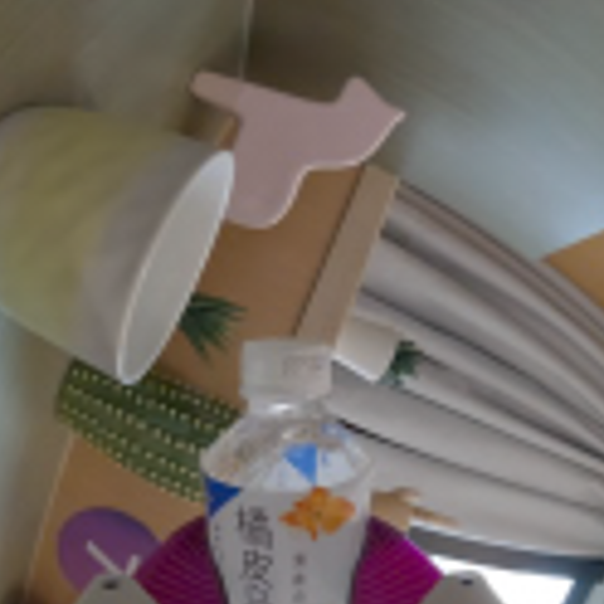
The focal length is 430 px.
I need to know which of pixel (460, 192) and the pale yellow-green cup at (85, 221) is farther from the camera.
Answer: pixel (460, 192)
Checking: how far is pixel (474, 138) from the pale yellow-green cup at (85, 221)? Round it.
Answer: 36 cm
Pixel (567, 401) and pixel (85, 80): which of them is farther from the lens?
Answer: pixel (567, 401)
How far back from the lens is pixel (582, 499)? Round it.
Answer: 82 cm
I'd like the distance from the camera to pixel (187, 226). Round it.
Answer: 18 cm
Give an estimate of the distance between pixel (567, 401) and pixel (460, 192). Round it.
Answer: 65 cm
